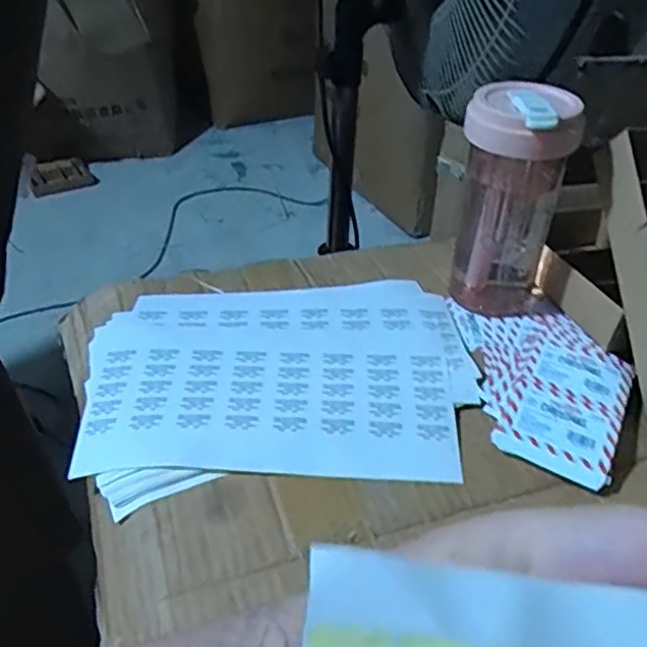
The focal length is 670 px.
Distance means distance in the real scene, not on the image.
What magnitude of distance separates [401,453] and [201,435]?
0.441 ft

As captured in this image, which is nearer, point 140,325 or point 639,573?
point 639,573

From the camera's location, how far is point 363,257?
635 millimetres

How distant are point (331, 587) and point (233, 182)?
231.6cm

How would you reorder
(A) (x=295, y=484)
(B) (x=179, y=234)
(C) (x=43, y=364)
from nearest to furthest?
1. (A) (x=295, y=484)
2. (C) (x=43, y=364)
3. (B) (x=179, y=234)

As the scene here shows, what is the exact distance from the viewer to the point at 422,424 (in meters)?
0.464

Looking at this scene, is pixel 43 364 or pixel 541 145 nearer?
pixel 541 145

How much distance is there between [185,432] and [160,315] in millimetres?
128

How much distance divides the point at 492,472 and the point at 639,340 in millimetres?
150

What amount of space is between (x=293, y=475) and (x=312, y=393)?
0.217ft

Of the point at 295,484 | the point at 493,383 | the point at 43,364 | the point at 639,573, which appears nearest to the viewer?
the point at 639,573

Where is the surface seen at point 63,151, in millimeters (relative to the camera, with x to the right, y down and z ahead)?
(-961, -637, 2460)

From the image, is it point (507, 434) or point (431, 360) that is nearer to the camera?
point (507, 434)

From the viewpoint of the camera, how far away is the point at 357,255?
0.635 meters

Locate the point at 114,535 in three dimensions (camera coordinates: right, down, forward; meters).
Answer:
(-0.133, 0.135, 0.424)

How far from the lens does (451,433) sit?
0.461 metres

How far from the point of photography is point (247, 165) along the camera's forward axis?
8.250 feet

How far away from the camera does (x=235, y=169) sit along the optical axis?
8.214 feet

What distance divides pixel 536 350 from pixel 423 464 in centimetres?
13.8

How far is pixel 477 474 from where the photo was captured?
438mm

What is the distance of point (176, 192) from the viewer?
2.324 m

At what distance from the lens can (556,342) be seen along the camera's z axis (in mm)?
520

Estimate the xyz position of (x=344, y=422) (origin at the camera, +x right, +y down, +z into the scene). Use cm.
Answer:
(1.4, 6.9, 46.0)
